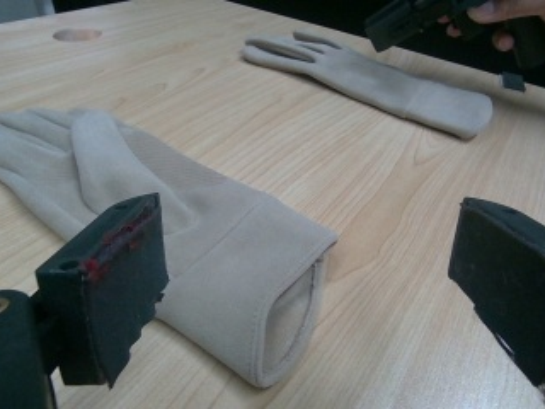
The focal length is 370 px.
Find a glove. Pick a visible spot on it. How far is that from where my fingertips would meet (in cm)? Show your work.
Where the fingertips would meet: at (305, 229), depth ≈ 11.4 cm
Glove: at (453, 109), depth ≈ 31.3 cm
Forward = object depth - fingertip depth = 31.3 - 11.4 = 19.9 cm
Right of the fingertips ≈ 14.3 cm
Down from the fingertips ≈ -8.8 cm
Straight-line distance = sqrt(forward^2 + right^2 + down^2) = sqrt(19.9^2 + 14.3^2 + (-8.8)^2) = 26.0 cm
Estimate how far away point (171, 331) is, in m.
0.153
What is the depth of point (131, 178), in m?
0.201
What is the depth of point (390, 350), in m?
0.153
